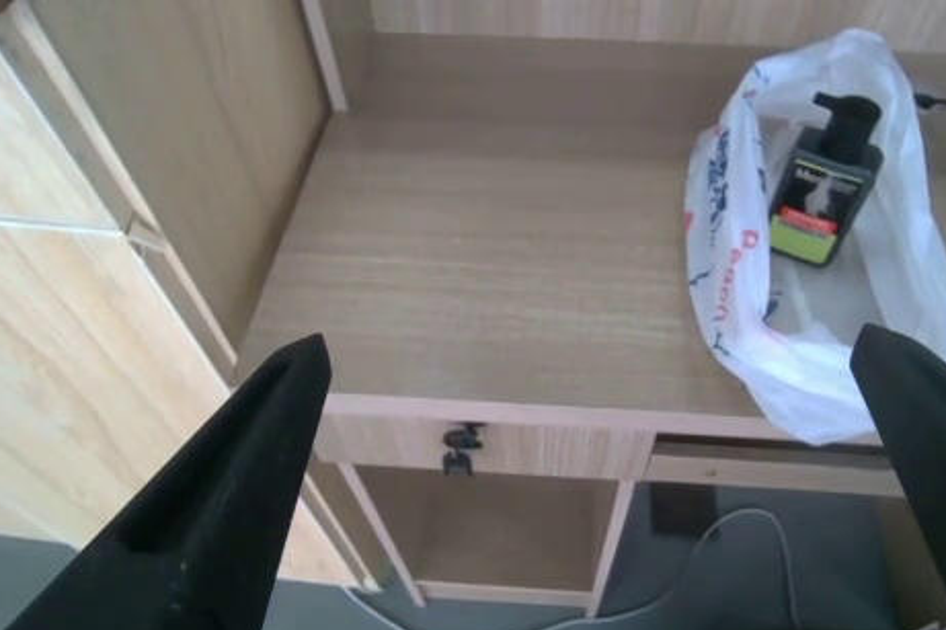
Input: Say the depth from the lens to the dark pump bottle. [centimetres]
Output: 49
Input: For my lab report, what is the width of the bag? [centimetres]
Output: 17
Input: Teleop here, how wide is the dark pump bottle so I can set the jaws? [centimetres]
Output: 6
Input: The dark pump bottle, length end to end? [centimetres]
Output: 13
